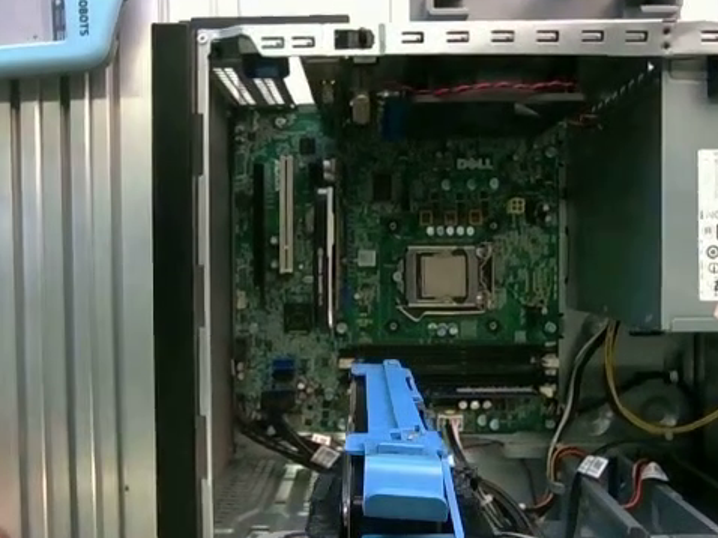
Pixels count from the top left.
how far away is the CPU socket from the camera in this shot
Report lengths in cm. Reply in plain English. Answer: The camera sees the CPU socket at a depth of 44.0 cm.
Looking at the CPU socket, how wide is it (cm)? Reply in plain English. Answer: The CPU socket has a width of 6.4 cm.
